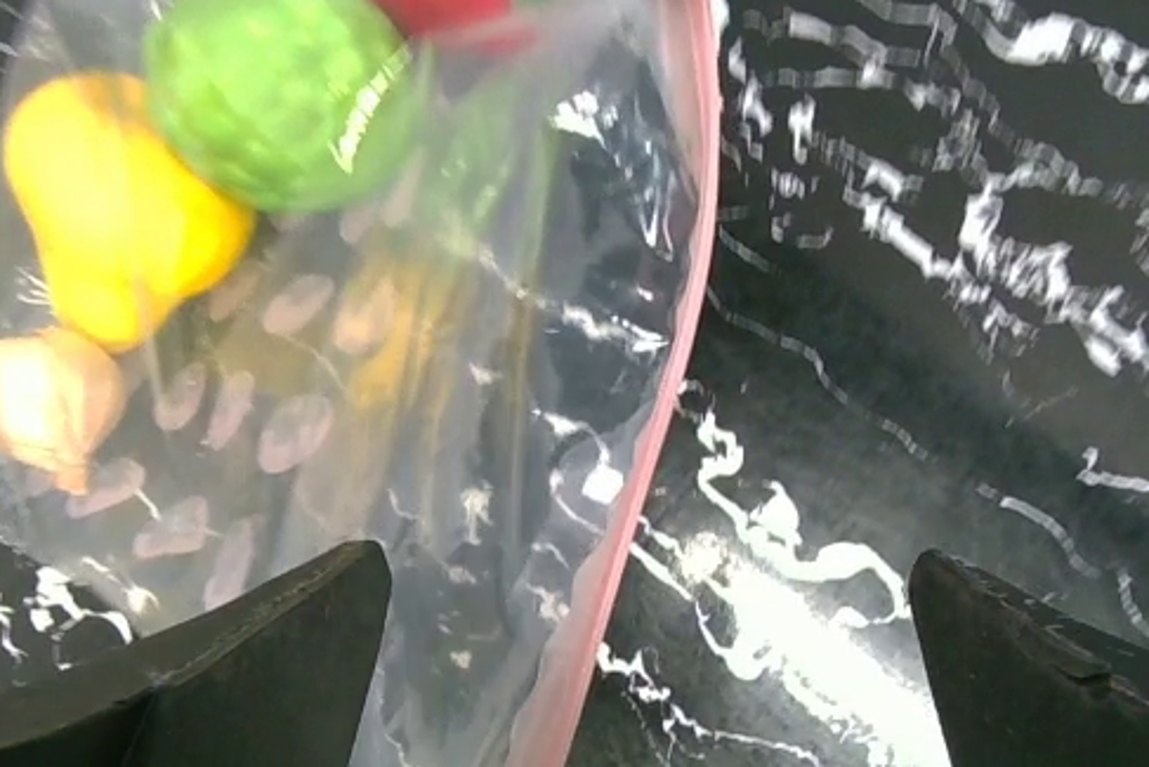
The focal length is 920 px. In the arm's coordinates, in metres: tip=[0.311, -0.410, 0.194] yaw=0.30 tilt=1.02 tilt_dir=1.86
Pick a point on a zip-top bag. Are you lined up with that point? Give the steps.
Zip-top bag: pixel (355, 428)
Spot straight below the gripper: (636, 590)
Offset right in the picture ≈ -0.103 m
Offset up in the picture ≈ 0.056 m
Picture right, in the arm's axes = (cos(yaw), sin(yaw)) = (cos(0.30), sin(0.30)) = (0.955, 0.296)
Picture up, in the arm's axes = (-sin(yaw), cos(yaw)) = (-0.296, 0.955)
Move = offset right × picture right + offset up × picture up = -0.103 × (0.955, 0.296) + 0.056 × (-0.296, 0.955) = (-0.115, 0.023) m
Target = tip + move = (0.311, -0.410) + (-0.115, 0.023) = (0.196, -0.387) m
Distance to move = √((-0.115)² + 0.023²) = 0.117 m
Lined up (within 0.02 m)? 0.117 ≥ 0.02, so no
